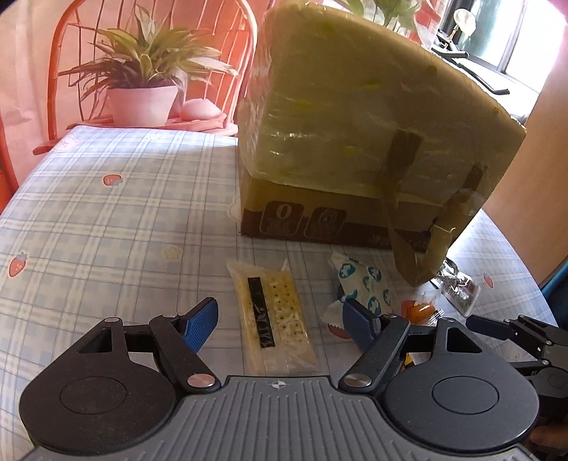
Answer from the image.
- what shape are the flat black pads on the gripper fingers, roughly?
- They're rounded, like discs with smooth edges.
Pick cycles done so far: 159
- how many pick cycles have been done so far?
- 159 pick cycles are done so far.
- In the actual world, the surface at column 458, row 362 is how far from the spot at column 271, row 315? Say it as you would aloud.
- Fifteen centimetres.
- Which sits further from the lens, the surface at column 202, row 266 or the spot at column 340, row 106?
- The surface at column 202, row 266.
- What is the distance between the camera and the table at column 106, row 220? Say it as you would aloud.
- Twenty-three centimetres.
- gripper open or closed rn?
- looks open
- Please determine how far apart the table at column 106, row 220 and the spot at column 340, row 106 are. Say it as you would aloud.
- Twenty-four centimetres.
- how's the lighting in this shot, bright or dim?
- It's bright, with the area by the window at top right looking washed out.
